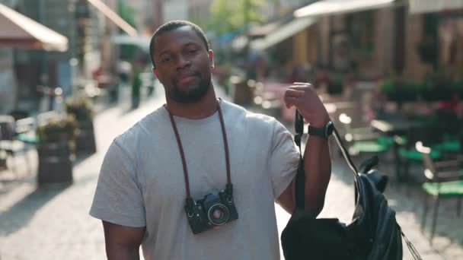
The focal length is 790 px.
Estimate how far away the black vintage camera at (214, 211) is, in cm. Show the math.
Edge pixels: (186, 217), (233, 201)
Actual span: about 15.5 cm
Apparent span = sqrt((233 - 186)^2 + (217 - 201)^2) = 50 px
Distance from the camera = focal length * actual span / apparent span = 790 * 15.5 / 50 = 244.9 cm
